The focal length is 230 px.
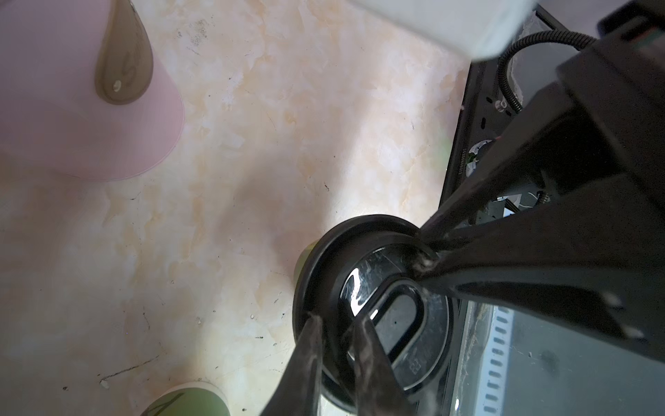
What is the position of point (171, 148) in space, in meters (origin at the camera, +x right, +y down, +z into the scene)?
(-0.136, -0.038, 0.191)

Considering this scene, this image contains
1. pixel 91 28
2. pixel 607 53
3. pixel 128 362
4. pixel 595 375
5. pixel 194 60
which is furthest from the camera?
pixel 595 375

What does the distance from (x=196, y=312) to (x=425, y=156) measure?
0.270 m

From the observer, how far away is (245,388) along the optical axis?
0.188 metres

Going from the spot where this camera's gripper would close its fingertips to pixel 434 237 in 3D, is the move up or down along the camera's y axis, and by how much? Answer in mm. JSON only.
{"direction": "up", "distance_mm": 32}

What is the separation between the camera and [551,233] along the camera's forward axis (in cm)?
6.2

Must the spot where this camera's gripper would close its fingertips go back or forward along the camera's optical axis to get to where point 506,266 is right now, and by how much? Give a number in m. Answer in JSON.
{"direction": "back", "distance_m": 0.024}

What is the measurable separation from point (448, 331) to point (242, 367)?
168 millimetres

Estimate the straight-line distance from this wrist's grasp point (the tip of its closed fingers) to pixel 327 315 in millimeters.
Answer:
6

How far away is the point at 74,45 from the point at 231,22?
0.553 feet

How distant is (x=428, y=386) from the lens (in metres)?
0.104

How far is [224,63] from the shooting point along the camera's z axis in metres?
0.217

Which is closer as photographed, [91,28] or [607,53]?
[607,53]

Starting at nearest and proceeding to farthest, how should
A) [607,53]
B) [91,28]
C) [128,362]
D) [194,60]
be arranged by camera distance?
1. [607,53]
2. [91,28]
3. [128,362]
4. [194,60]

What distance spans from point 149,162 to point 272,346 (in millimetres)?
172

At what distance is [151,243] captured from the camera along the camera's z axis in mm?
182

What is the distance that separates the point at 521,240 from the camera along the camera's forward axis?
0.068 metres

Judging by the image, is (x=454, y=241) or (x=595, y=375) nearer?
(x=454, y=241)

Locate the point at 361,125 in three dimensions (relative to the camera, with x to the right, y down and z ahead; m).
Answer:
(0.028, -0.074, 0.254)

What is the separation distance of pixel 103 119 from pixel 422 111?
28.5 centimetres

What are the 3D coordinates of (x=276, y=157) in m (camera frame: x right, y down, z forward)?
(-0.056, -0.036, 0.221)

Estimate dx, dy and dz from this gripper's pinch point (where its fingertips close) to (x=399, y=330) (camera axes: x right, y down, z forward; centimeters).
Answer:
(2.9, 0.4, 0.9)

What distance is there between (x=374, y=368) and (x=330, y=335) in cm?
3.3

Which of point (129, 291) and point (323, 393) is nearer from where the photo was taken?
point (323, 393)

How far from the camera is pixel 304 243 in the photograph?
21.8 centimetres

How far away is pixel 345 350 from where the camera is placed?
0.095 m

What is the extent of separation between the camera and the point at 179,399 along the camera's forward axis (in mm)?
151
